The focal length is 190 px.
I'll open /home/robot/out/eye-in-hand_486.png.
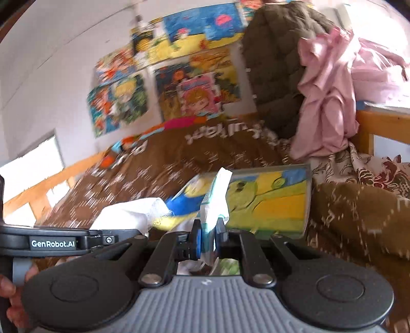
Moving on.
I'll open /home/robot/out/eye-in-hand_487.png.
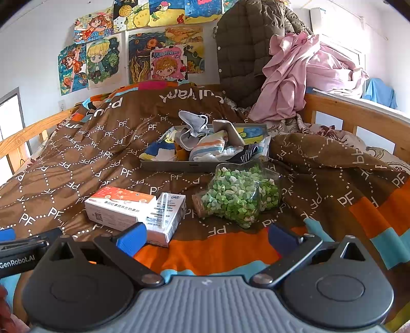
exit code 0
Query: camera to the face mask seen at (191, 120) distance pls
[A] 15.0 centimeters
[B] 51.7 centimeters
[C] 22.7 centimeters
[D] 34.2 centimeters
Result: B
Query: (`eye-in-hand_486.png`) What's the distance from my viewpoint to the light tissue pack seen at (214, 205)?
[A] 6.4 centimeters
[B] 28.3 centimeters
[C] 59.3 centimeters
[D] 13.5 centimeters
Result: D
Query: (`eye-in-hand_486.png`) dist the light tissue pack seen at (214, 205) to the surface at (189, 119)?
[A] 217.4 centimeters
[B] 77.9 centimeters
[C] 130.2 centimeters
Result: B
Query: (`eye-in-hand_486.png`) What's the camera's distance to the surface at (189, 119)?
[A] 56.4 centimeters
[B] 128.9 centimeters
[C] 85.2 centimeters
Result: C
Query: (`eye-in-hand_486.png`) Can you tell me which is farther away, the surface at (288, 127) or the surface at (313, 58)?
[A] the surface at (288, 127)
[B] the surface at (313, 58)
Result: A
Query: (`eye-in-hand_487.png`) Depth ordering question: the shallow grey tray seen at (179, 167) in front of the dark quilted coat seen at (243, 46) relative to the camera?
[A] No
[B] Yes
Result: B
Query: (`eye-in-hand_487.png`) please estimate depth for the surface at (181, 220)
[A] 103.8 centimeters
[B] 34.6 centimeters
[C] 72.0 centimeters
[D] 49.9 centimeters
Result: B
